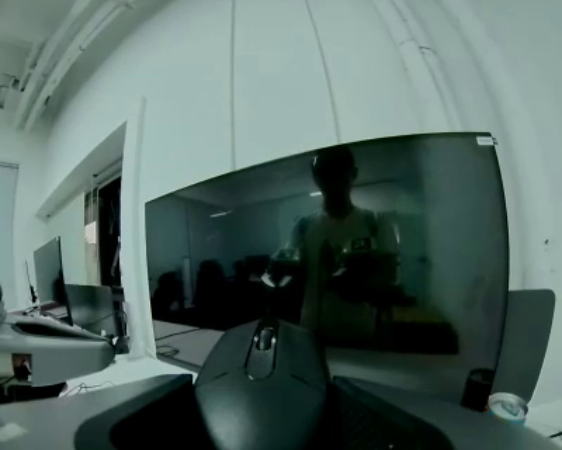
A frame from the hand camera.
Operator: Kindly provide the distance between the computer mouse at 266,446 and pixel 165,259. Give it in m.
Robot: About 0.396 m
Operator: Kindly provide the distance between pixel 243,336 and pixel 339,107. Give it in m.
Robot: About 0.580 m
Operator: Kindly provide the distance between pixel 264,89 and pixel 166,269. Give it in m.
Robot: About 0.576 m
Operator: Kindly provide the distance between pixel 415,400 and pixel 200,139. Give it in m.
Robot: About 0.777 m
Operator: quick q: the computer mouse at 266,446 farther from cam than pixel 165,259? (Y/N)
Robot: N
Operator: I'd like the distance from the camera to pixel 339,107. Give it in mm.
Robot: About 525 mm
